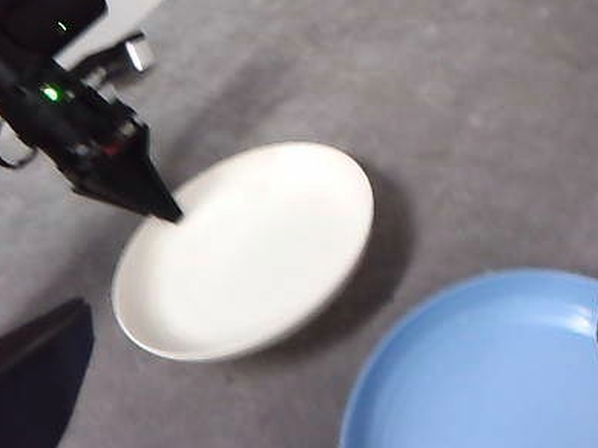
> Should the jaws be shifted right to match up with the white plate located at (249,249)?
Nope
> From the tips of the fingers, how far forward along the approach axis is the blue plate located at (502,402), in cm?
Approx. 20.5 centimetres
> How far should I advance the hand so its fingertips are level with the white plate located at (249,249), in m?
Approx. 0.358 metres
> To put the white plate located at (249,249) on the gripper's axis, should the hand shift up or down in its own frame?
Down
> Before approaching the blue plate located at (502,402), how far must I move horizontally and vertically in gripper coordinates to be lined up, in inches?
Right: 3.4 inches, down: 7.8 inches
